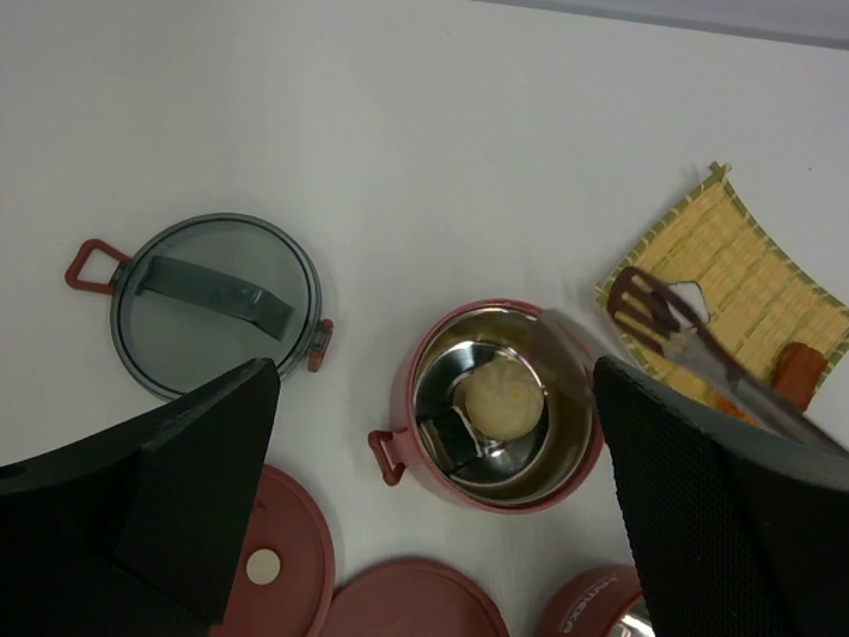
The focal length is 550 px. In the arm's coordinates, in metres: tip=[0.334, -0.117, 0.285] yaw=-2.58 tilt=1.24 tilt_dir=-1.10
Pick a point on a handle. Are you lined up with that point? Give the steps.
Handle: at (72, 277)
Going straight down, the gripper lands at: (341, 455)
Offset right in the image ≈ -0.198 m
Offset up in the image ≈ 0.115 m
Image right, in the arm's axes = (cos(yaw), sin(yaw)) = (cos(-2.58), sin(-2.58)) = (-0.846, -0.533)
Image up, in the arm's axes = (-sin(yaw), cos(yaw)) = (0.533, -0.846)
Move = offset right × image right + offset up × image up = -0.198 × (-0.846, -0.533) + 0.115 × (0.533, -0.846) = (0.229, 0.008) m
Goal = tip + move = (0.334, -0.117) + (0.229, 0.008) = (0.563, -0.109) m
Distance to move = √(0.229² + 0.008²) = 0.229 m
Lined up (within 0.02 m)? 0.229 ≥ 0.02, so no
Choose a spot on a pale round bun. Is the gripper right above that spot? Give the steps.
Pale round bun: at (502, 394)
Going straight down, the gripper lands at: (341, 455)
Offset right in the image ≈ 0.108 m
Offset up in the image ≈ 0.042 m
Image right, in the arm's axes = (cos(yaw), sin(yaw)) = (cos(-2.58), sin(-2.58)) = (-0.846, -0.533)
Image up, in the arm's axes = (-sin(yaw), cos(yaw)) = (0.533, -0.846)
Move = offset right × image right + offset up × image up = 0.108 × (-0.846, -0.533) + 0.042 × (0.533, -0.846) = (-0.069, -0.093) m
Goal = tip + move = (0.334, -0.117) + (-0.069, -0.093) = (0.265, -0.210) m
Distance to move = √((-0.069)² + (-0.093)²) = 0.116 m
Lined up (within 0.02 m)? 0.116 ≥ 0.02, so no
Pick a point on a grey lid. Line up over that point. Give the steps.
Grey lid: at (218, 293)
Going straight down, the gripper lands at: (341, 455)
Offset right in the image ≈ -0.089 m
Offset up in the image ≈ 0.091 m
Image right, in the arm's axes = (cos(yaw), sin(yaw)) = (cos(-2.58), sin(-2.58)) = (-0.846, -0.533)
Image up, in the arm's axes = (-sin(yaw), cos(yaw)) = (0.533, -0.846)
Move = offset right × image right + offset up × image up = -0.089 × (-0.846, -0.533) + 0.091 × (0.533, -0.846) = (0.124, -0.030) m
Goal = tip + move = (0.334, -0.117) + (0.124, -0.030) = (0.458, -0.147) m
Distance to move = √(0.124² + (-0.030)²) = 0.128 m
Already lined up (within 0.02 m)? 0.128 ≥ 0.02, so no
